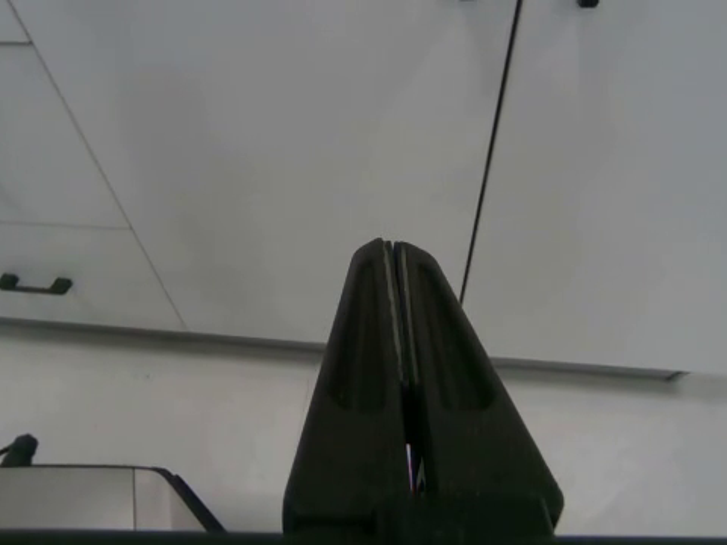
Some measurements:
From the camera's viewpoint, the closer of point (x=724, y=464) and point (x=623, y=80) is point (x=623, y=80).
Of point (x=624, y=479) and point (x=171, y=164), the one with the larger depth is point (x=624, y=479).
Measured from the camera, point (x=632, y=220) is 0.541 m away.
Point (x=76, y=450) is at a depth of 0.730 m.
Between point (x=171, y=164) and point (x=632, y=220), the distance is 0.495 m.
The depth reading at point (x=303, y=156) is 0.494 m.
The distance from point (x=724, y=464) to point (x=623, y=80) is 0.620 m.
